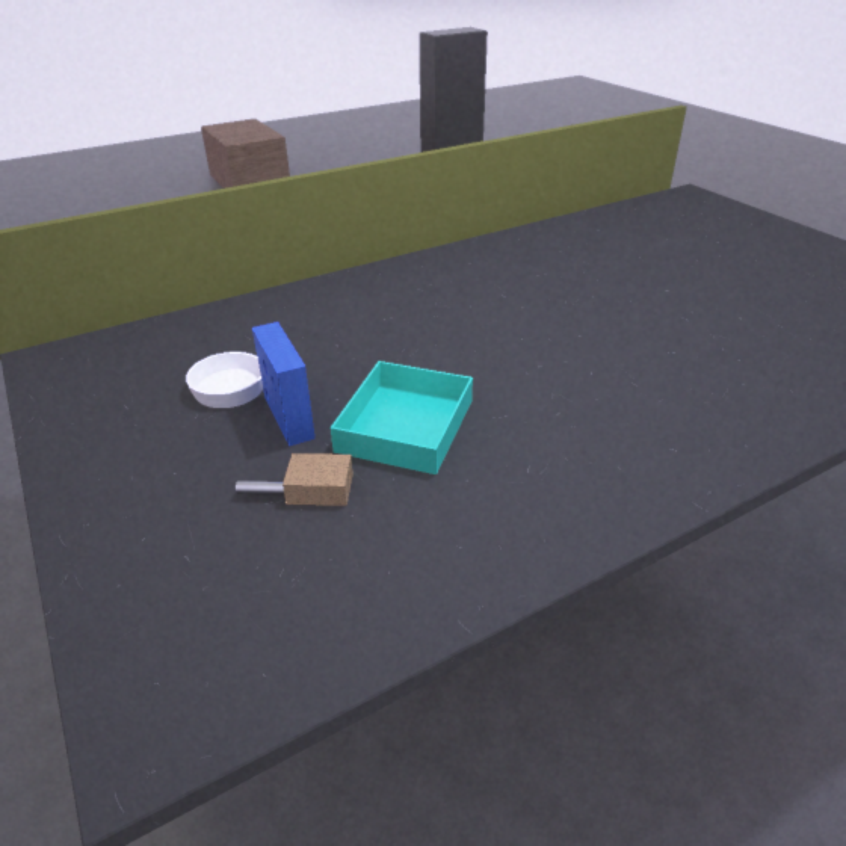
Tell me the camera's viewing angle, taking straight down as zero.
53 degrees
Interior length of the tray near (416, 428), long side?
6.9in
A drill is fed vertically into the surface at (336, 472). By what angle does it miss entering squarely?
0 degrees
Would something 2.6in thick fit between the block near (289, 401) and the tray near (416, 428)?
No
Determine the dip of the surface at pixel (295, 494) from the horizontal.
90 degrees
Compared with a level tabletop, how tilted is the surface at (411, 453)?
90 degrees
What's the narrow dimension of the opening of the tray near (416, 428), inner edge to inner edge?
5.8in
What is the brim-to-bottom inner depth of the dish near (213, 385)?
1.1in
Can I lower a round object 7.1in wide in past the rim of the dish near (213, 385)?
No
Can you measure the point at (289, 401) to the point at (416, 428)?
7.5in
